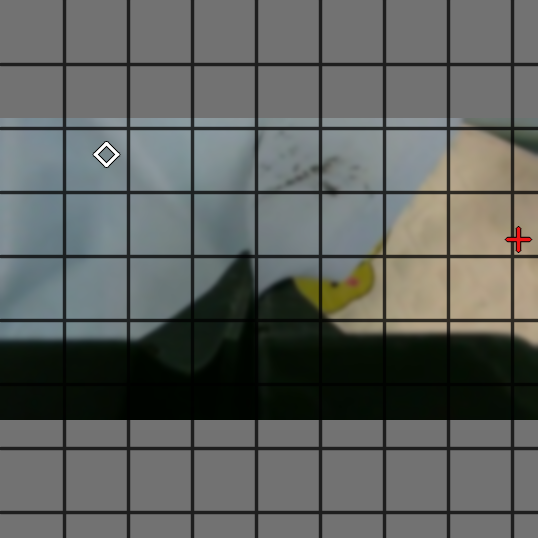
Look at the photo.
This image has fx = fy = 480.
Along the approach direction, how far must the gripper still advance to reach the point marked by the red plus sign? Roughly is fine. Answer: 3cm more.
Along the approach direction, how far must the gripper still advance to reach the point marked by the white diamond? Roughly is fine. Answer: About 9cm.
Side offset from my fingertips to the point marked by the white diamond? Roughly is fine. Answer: Best guess: 8cm left.
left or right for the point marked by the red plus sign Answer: That's right.
